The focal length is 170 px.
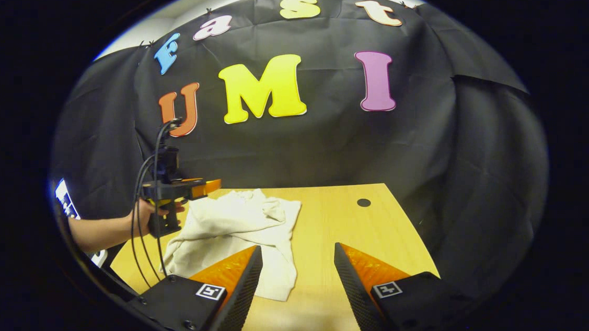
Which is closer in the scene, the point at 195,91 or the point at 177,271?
the point at 177,271

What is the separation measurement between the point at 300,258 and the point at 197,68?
38.12 inches

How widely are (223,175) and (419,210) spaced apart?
3.542ft

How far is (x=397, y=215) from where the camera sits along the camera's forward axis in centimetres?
50.0

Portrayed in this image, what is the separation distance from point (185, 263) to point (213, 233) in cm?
15.4

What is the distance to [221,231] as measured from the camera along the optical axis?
1.525 ft

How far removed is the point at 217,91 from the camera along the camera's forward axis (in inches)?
24.46

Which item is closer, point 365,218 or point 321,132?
point 365,218

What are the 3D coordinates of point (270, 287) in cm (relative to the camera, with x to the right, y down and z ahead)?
(-6.0, 32.3, 29.4)

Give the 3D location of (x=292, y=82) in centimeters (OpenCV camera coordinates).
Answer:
(-0.8, -36.6, 58.0)

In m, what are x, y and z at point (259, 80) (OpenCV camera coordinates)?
(-0.141, -0.392, 0.586)

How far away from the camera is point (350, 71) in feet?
1.76

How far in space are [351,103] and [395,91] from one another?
20.9cm

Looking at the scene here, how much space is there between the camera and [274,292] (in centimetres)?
27.8

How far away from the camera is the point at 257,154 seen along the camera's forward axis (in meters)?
0.73

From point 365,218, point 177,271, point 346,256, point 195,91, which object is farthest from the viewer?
point 195,91

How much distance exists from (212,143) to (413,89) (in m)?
0.95

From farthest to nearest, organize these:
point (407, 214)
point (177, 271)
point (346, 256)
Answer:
point (407, 214), point (177, 271), point (346, 256)

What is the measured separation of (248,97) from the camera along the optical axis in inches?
24.42

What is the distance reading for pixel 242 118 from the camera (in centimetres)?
66.2

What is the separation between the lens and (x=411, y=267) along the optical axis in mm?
280

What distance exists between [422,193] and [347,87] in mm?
704

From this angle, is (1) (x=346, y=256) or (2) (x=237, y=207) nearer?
(1) (x=346, y=256)
